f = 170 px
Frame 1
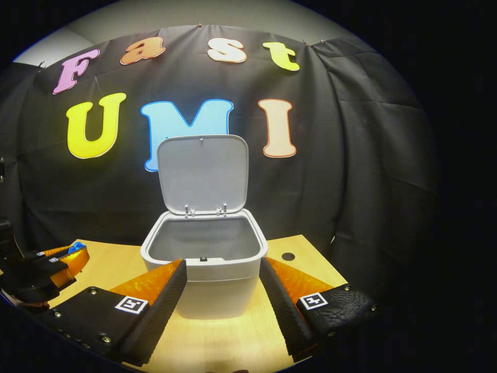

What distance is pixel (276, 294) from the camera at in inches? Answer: 3.6
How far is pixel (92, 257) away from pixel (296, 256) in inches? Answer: 34.0
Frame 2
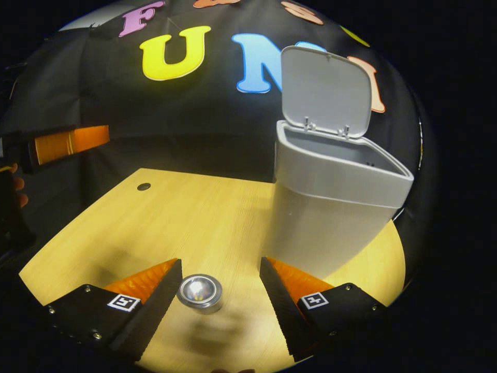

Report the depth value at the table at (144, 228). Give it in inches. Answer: 13.5
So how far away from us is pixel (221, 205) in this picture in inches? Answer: 17.9
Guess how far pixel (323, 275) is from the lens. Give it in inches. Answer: 10.8
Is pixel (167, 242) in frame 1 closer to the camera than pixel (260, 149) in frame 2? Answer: yes
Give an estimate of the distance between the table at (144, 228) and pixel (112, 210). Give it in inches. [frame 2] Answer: 6.5
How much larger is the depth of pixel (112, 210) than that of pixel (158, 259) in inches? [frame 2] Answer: 4.1
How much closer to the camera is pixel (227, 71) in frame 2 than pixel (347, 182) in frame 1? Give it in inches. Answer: 13.7
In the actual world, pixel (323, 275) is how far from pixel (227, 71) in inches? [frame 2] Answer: 27.1
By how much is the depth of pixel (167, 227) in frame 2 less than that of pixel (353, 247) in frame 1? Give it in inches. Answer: 14.1
